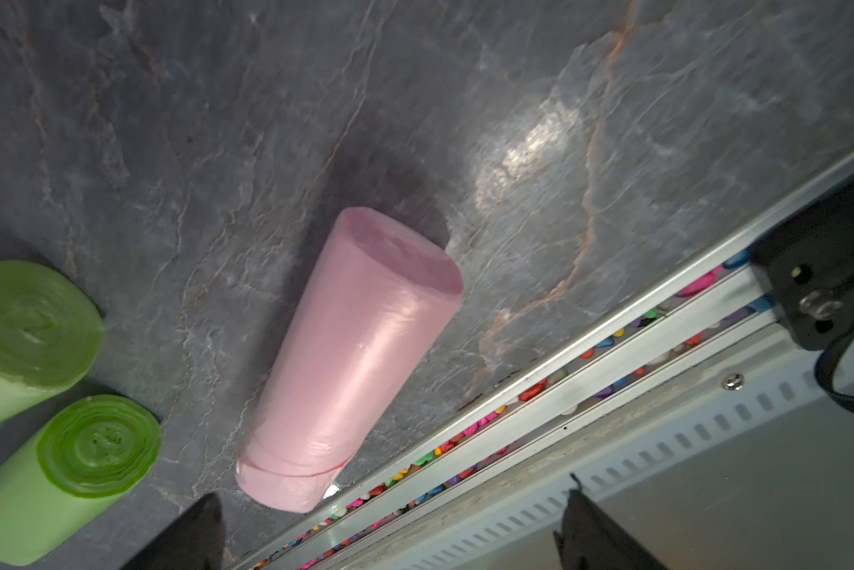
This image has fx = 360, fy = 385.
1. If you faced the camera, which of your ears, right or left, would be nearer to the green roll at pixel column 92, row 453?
right
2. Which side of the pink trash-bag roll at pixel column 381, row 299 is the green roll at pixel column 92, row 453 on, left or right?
left
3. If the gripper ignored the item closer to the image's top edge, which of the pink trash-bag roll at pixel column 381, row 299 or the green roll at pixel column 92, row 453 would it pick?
the green roll
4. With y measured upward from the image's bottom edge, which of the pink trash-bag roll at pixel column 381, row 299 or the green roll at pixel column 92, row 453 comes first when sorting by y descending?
the pink trash-bag roll
